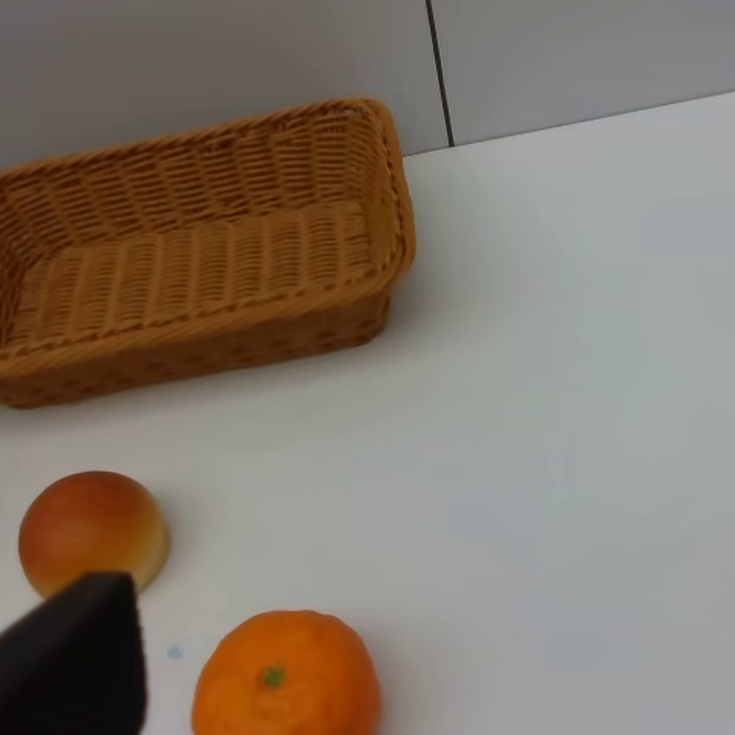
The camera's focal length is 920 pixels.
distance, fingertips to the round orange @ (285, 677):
24.7 centimetres
